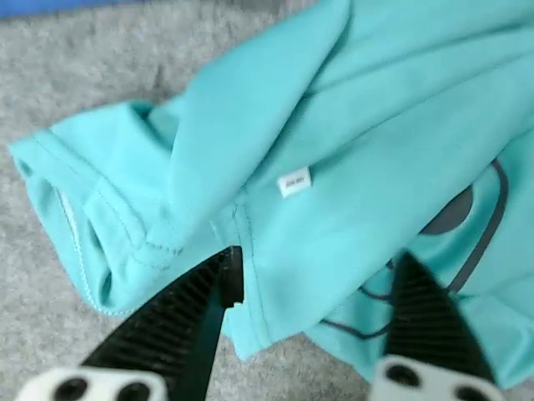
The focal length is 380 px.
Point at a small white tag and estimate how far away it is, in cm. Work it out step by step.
Location: (294, 180)
Edges: (278, 189), (309, 176)
Size in the image = √((309 − 278)² + (189 − 176)²) = 34 px
Real size ≈ 1.4 cm
Depth = focal length × real size / size in the image = 380 × 1.4 / 34 = 15.6 cm
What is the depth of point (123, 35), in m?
0.173
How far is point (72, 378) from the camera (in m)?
0.074
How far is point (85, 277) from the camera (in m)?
0.193
